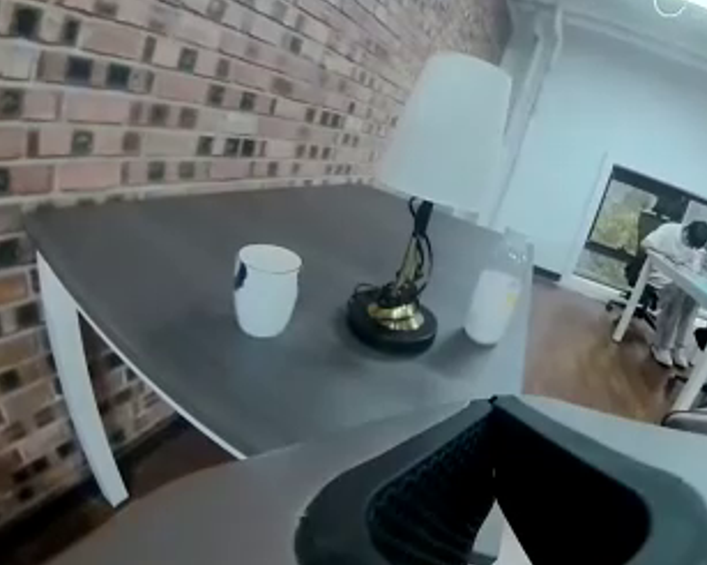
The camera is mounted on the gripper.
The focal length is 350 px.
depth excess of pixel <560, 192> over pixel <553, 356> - 2.4 feet
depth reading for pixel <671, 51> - 5.0 feet
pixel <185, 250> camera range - 1.9 feet
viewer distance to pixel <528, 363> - 6.1 feet
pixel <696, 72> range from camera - 5.6 feet
